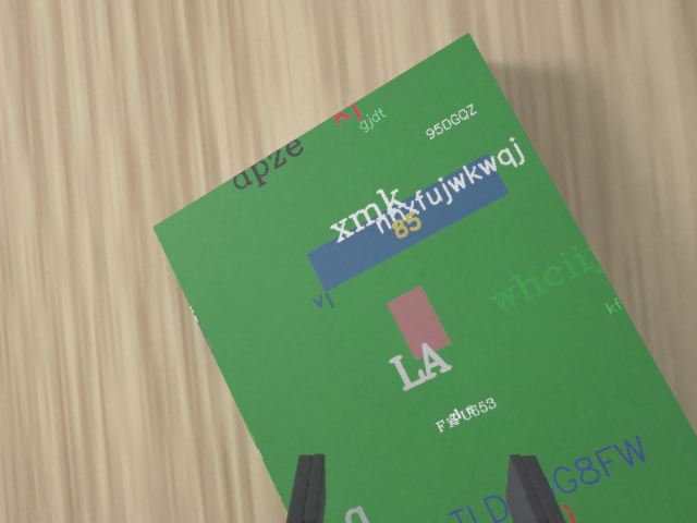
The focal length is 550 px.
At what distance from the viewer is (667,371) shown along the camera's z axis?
17.9 centimetres

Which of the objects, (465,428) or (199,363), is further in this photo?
(199,363)

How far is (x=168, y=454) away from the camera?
227mm

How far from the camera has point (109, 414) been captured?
0.770ft

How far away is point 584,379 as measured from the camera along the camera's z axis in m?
0.17

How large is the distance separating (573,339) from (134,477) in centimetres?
18.3

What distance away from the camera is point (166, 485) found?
228 mm

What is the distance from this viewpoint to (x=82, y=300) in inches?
9.37

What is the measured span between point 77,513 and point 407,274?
0.590 feet

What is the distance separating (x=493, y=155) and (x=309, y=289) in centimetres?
7.6

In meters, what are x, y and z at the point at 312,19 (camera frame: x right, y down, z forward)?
(-0.014, -0.093, 0.211)

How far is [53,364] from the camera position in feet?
0.79

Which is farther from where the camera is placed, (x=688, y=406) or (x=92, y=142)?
(x=92, y=142)

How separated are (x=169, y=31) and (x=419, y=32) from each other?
0.339 ft

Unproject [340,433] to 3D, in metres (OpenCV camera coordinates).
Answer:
(-0.003, 0.059, 0.188)

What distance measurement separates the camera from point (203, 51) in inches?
8.78

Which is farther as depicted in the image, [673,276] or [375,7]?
[375,7]

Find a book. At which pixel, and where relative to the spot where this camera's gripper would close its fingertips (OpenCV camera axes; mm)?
(432,319), offset (14, -26, 65)
